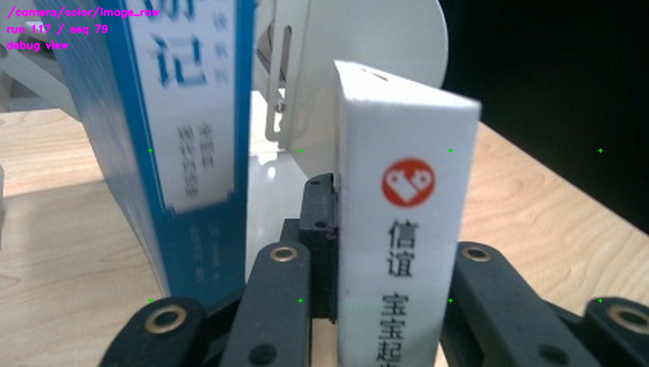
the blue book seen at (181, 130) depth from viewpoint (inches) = 3.0
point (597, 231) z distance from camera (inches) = 12.6
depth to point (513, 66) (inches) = 39.0
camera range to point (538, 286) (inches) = 10.0
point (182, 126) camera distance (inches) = 3.0
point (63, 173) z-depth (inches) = 9.8
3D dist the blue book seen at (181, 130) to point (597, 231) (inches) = 15.3
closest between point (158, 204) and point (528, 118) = point (158, 204)
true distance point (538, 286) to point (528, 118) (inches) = 33.5
